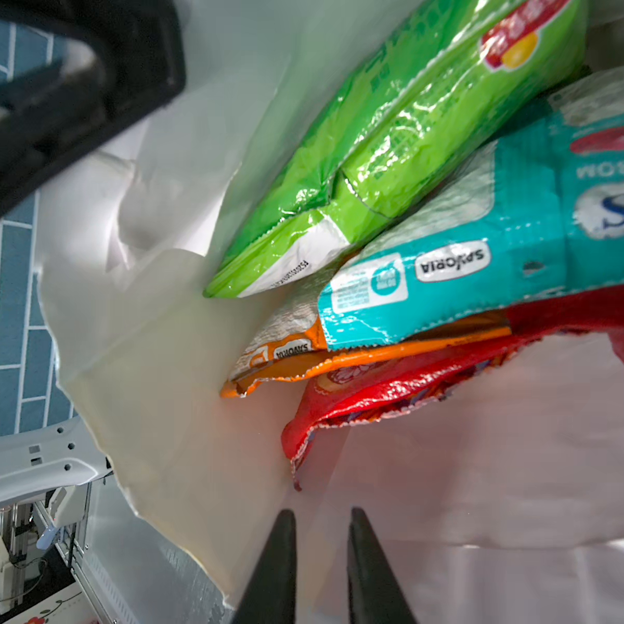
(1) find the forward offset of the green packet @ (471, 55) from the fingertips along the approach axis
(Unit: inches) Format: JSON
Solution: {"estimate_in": 1.9}
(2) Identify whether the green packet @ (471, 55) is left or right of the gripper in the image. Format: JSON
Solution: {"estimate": "right"}
